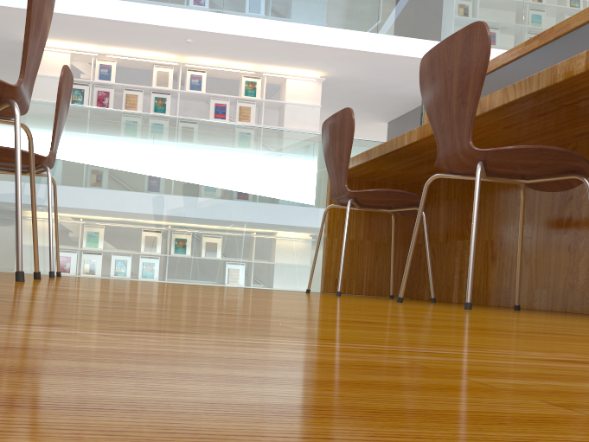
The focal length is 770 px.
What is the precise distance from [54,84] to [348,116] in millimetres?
7261

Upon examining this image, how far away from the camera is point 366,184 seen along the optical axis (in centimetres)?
375

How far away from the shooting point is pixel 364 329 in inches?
22.4

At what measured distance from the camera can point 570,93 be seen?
201cm

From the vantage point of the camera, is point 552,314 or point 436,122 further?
point 436,122

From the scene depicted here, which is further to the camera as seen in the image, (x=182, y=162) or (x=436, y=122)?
(x=182, y=162)

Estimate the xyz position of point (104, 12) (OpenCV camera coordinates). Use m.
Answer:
(-2.05, -2.25, 8.27)

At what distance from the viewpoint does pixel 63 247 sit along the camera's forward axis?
3.34 m

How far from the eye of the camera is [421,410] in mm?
197

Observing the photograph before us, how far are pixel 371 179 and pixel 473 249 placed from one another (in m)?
1.93

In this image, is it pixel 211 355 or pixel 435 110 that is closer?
pixel 211 355

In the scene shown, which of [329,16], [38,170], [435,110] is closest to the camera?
[435,110]

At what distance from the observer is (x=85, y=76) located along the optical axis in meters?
9.73

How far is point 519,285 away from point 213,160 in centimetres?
175

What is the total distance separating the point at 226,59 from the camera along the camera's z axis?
9562 millimetres

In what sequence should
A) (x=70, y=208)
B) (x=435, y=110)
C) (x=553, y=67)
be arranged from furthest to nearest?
(x=70, y=208)
(x=435, y=110)
(x=553, y=67)

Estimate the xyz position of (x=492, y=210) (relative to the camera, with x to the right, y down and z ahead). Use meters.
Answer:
(0.78, -0.04, 3.09)

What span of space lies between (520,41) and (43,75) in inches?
227

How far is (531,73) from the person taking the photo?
3009 millimetres

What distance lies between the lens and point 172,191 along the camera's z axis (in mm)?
3515

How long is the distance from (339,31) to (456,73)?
7.18 meters

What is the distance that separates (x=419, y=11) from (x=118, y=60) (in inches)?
145

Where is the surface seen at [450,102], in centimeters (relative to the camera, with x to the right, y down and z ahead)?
(39, -30, 201)
